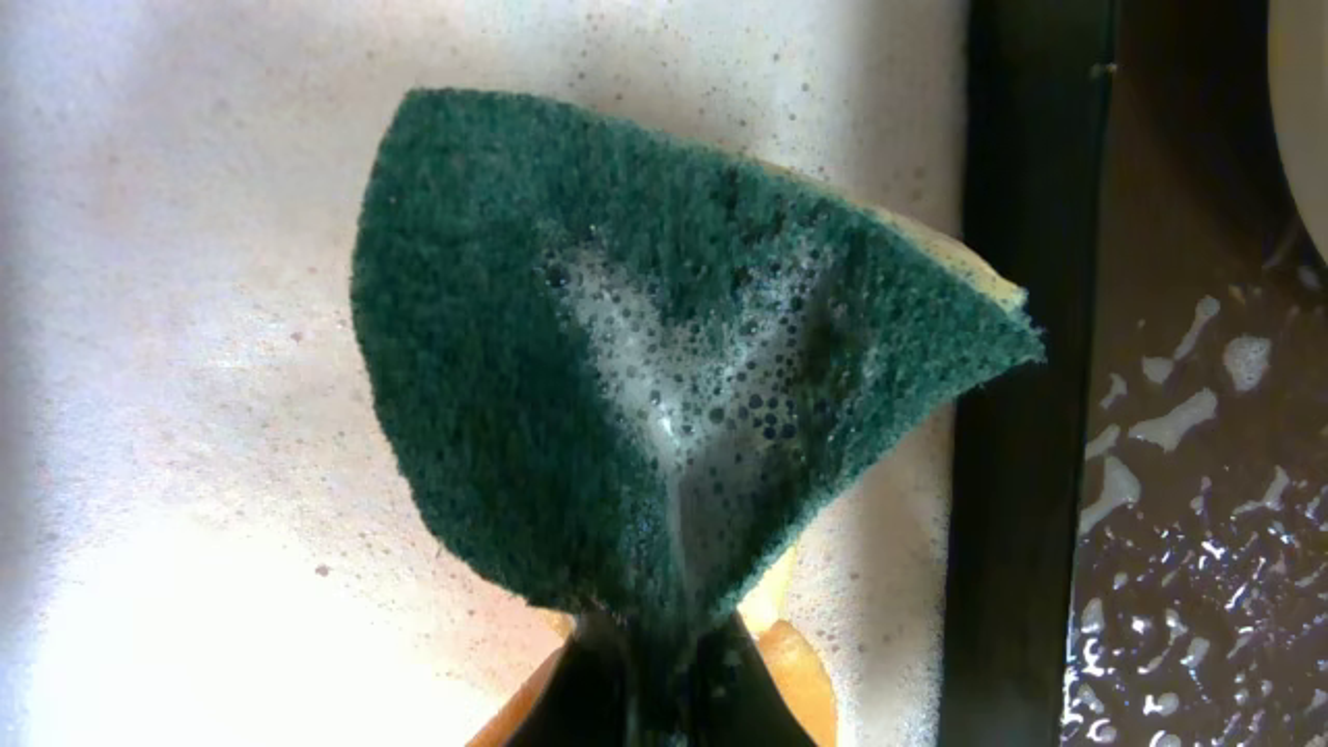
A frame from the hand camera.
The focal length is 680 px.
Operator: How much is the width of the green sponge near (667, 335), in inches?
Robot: 2.6 inches.
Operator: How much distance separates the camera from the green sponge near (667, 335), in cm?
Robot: 8.3 centimetres.
